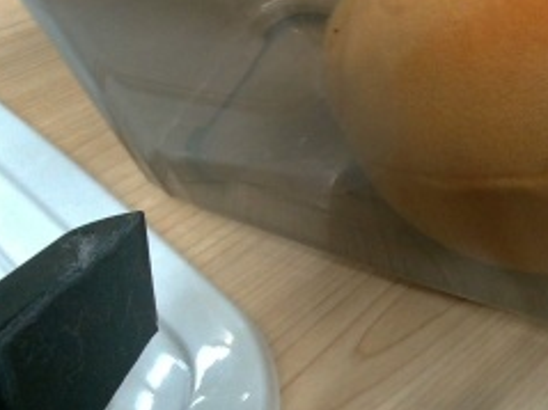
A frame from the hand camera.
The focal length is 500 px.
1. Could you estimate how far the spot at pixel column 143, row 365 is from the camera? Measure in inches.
I'd estimate 5.7in.
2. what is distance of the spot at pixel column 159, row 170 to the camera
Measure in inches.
The camera is 7.2in from the spot at pixel column 159, row 170.
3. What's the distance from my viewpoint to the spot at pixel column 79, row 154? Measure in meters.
It's 0.195m away.
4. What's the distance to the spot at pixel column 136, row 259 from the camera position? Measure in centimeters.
8.4cm from the camera.
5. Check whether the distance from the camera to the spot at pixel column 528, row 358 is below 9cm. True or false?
false
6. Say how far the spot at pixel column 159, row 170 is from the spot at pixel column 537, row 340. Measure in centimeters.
Around 13.6cm.
